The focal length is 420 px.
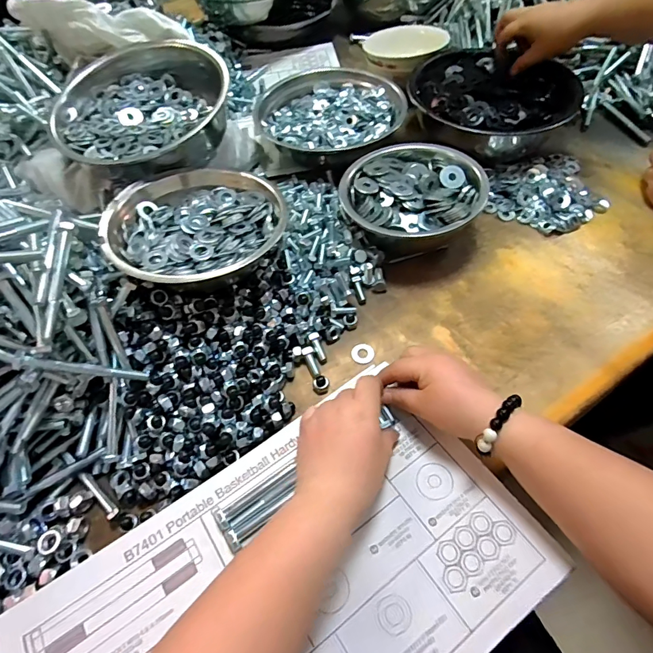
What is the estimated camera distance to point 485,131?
56.6 cm

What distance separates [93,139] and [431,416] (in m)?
0.51

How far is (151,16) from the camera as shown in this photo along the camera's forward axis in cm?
55.3

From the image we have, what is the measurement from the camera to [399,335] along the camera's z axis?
1.553 ft

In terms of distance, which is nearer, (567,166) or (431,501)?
(431,501)

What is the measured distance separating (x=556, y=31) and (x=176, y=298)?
2.091 ft

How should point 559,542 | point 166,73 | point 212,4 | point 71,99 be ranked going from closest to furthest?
point 559,542
point 71,99
point 166,73
point 212,4

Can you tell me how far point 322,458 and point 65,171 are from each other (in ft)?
1.64

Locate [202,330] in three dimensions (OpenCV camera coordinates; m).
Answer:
(-0.123, 0.004, 0.416)

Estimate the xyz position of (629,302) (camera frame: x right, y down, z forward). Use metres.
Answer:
(0.348, -0.027, 0.483)

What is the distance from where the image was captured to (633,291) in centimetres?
49.4

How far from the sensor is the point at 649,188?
57.2 cm

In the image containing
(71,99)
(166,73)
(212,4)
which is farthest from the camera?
(212,4)

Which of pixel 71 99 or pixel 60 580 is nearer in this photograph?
pixel 60 580

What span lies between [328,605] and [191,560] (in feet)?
0.38

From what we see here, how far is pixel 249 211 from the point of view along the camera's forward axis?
0.46m

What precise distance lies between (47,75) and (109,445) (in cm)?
55.0

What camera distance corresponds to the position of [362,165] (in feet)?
1.79

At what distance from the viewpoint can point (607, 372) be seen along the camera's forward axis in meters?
0.44

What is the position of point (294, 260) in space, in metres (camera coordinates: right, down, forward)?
(-0.037, -0.077, 0.489)

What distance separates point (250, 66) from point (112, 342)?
68.2 cm

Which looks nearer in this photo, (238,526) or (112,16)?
(238,526)

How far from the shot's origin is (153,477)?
392 mm
